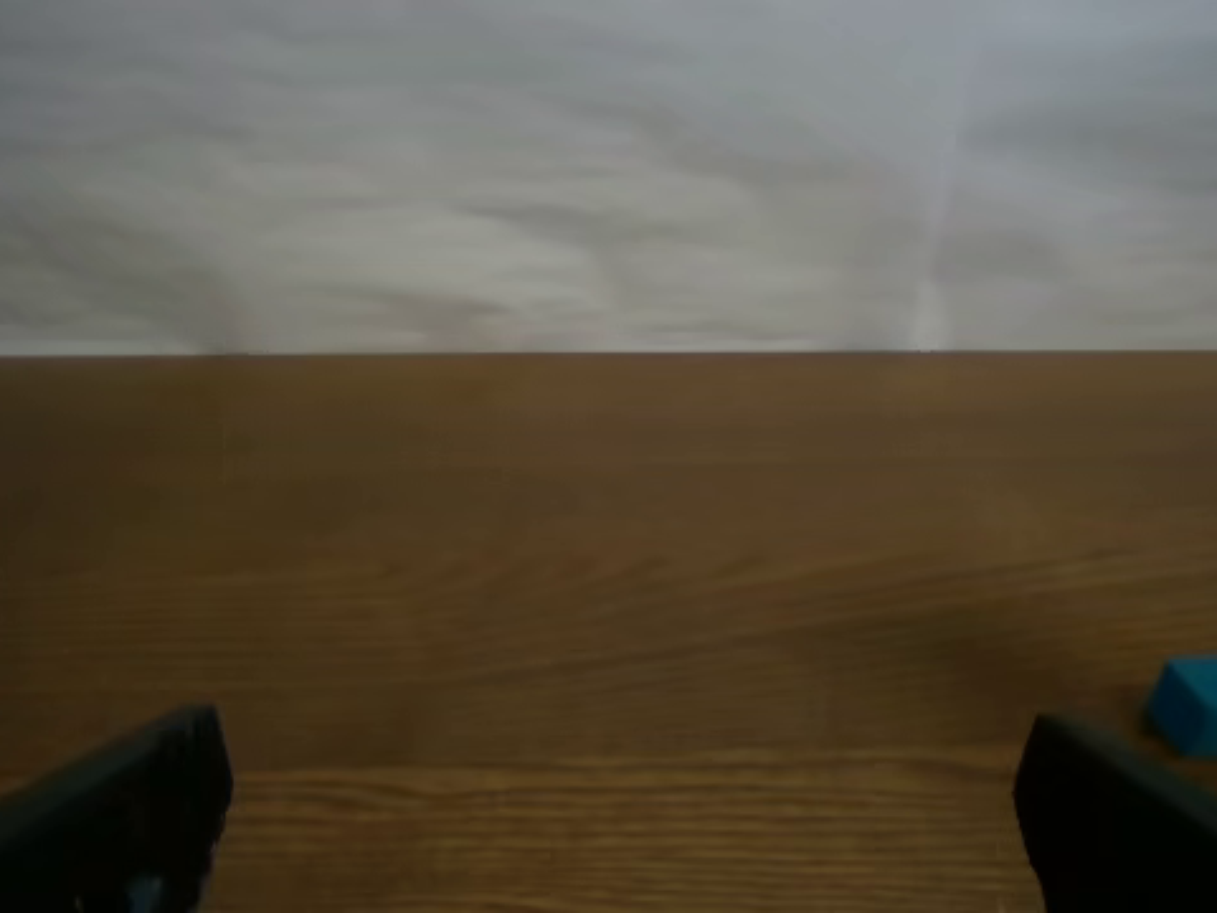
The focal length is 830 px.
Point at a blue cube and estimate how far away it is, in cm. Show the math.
Pixel: (1213, 706)
Endpoints: (1209, 658), (1209, 759)
Size in the image = 759 - 658 = 101 px
Actual size ≈ 3.8 cm
Distance = focal length · actual size / size in the image = 830 · 3.8 / 101 = 31.2 cm
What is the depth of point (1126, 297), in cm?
64.0
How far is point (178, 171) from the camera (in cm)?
56.1
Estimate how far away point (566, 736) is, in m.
0.319
